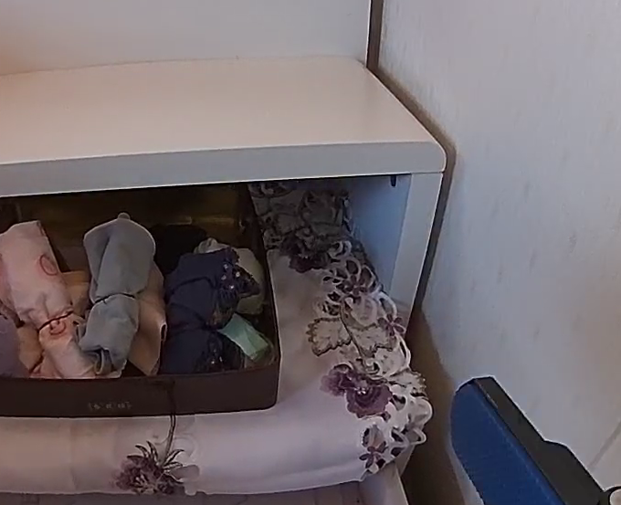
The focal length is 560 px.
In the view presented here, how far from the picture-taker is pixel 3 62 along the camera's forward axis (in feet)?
1.795

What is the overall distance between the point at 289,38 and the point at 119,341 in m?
0.408

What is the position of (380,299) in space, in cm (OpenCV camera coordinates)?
(7.1, 4.7, 55.8)

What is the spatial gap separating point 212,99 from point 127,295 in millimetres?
218

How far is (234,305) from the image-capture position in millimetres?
463

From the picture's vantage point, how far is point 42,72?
1.844ft

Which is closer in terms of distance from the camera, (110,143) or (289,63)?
(110,143)

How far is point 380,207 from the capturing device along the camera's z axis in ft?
1.871

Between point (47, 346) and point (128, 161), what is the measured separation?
16.7 cm

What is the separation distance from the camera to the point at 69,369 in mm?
415

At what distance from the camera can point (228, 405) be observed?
441 mm

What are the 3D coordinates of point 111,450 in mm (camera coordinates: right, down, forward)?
(-155, 164, 411)

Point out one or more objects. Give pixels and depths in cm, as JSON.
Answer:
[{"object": "folded white cloth", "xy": [349, 381], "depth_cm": 47.8}, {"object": "dark rectangular box", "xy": [130, 404], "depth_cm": 42.3}, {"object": "bedside cabinet", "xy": [143, 130], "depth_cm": 46.2}]

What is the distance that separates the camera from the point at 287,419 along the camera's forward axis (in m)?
0.442

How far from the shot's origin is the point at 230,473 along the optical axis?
16.84 inches

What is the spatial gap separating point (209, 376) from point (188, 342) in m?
0.034
